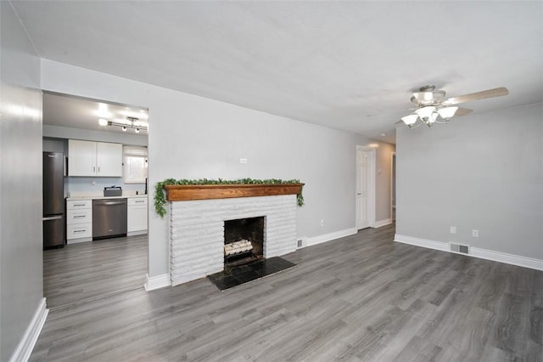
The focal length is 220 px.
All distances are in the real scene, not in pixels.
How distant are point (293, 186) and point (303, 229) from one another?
975 millimetres

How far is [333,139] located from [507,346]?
13.1 ft

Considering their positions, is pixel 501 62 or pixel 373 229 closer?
pixel 501 62

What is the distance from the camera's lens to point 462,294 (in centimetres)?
258

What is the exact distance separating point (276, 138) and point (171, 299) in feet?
9.44

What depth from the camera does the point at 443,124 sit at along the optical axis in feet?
13.8

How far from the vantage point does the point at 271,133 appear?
3887 millimetres

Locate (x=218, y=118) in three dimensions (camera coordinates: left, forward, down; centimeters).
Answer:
(80, 325, -94)

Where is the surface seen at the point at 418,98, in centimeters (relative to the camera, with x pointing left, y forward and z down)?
(-184, 270, -104)

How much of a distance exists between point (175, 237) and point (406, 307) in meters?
2.79

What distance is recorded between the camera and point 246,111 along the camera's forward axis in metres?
3.55

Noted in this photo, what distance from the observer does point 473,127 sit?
389 centimetres

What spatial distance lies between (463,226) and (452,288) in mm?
1867

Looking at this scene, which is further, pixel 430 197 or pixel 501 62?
pixel 430 197

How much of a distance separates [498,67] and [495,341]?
101 inches

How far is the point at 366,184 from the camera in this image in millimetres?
5992

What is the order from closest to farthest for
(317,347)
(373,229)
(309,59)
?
1. (317,347)
2. (309,59)
3. (373,229)

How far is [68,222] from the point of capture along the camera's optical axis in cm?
447

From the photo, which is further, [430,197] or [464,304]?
[430,197]

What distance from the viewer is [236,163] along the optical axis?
3.44m

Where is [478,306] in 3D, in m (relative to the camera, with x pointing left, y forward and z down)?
(-2.25, 2.33, 1.36)

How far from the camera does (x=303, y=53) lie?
6.52ft

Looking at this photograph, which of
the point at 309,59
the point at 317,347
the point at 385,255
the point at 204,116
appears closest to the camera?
the point at 317,347
